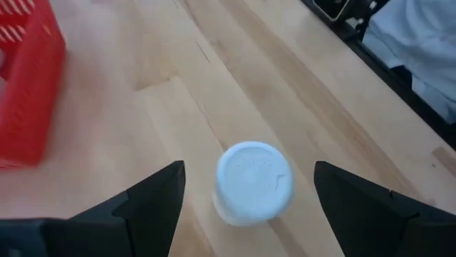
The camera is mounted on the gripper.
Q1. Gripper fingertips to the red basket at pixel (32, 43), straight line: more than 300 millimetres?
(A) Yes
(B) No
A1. B

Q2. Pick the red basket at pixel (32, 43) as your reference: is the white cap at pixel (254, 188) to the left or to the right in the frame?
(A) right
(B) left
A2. A

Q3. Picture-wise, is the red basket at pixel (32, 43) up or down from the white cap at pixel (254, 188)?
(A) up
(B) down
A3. A

